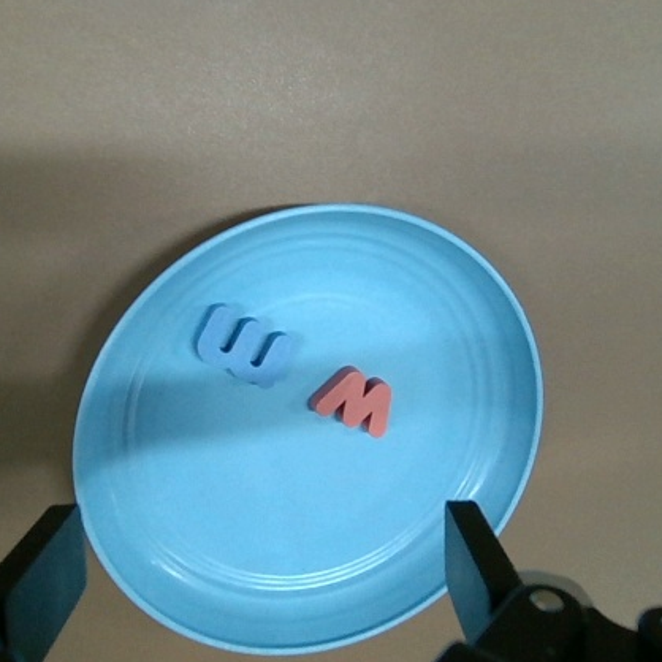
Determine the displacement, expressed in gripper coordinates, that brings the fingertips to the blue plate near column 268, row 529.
left: 0.5 cm; down: 6.0 cm; forward: 10.2 cm

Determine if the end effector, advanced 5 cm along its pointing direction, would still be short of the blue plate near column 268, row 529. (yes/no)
yes

